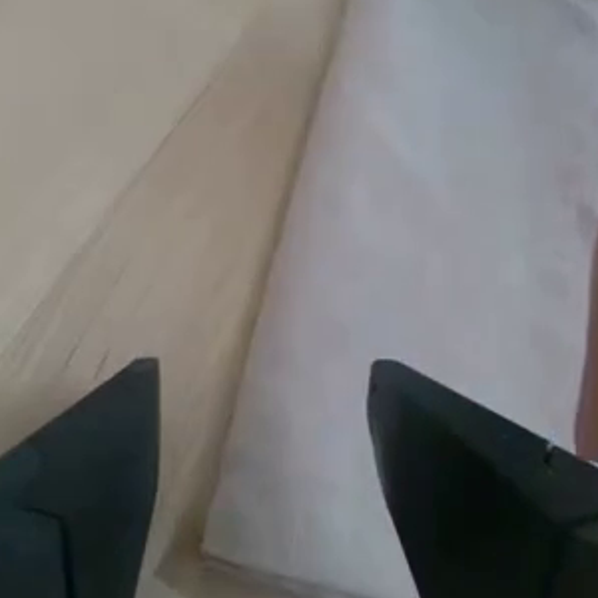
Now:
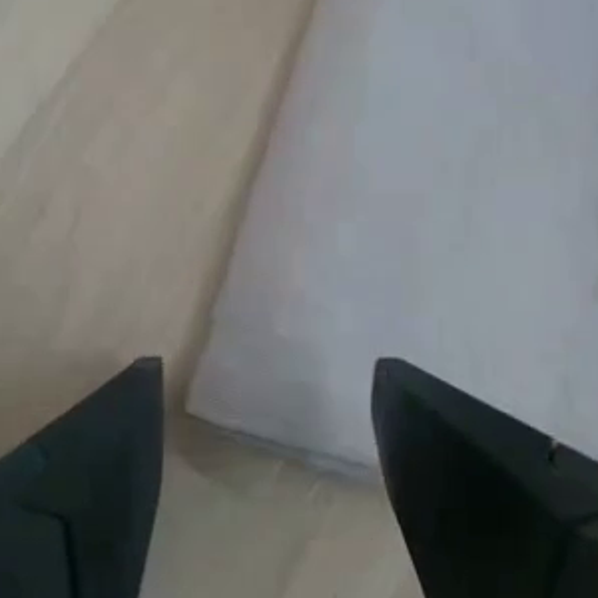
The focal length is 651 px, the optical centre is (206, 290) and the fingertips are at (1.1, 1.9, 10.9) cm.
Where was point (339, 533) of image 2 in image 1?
out of view
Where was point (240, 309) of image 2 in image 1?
[248, 441]
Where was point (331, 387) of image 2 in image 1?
[337, 521]
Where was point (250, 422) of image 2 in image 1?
[259, 558]
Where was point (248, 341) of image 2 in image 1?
[255, 480]
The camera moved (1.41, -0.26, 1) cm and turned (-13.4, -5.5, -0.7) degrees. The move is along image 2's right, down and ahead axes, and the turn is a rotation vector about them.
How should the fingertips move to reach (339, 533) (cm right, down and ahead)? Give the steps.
Same point in image 1: out of view, so can't triangulate
Estimated depth ≈ 13.7 cm
Right of the camera = (x - centre x) × depth / focal length = (339 - 206) × 13.7 / 651 = 2.8 cm
Down from the camera = (y - centre y) × depth / focal length = (533 - 290) × 13.7 / 651 = 5.1 cm
From the fingertips = (right, down, depth) - fingertips = (2.8, 5.1, 13.7) - (1.1, 1.9, 10.9) = (1.7, 3.2, 2.8) cm
Between the fingers? no
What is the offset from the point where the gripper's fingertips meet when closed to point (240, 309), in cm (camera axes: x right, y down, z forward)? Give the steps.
Same point in image 1: (248, 441)
Lens distortion: small
With the camera's turn undone = (248, 441) rotated by (13.4, 5.5, 0.7) degrees = (309, 288)
Shift in x = 309 - 240 = 69 px
Pixels from centre = 309 - 206 = 103 px
Depth = (focal length × move right - pixels from centre × move ahead) / shift = (651 × 1.41 - 103 × 1) / 69 = (917.91 - 103) / 69 = 814.91 / 69 = 11.8 cm
Right of the camera = (x - centre x) × depth / focal length = (240 - 206) × 11.8 / 651 = 0.6 cm
Down from the camera = (y - centre y) × depth / focal length = (309 - 290) × 11.8 / 651 = 0.3 cm
From the fingertips = (right, down, depth) - fingertips = (0.6, 0.3, 11.8) - (1.1, 1.9, 10.9) = (-0.5, -1.6, 0.9) cm
Between the fingers? maybe
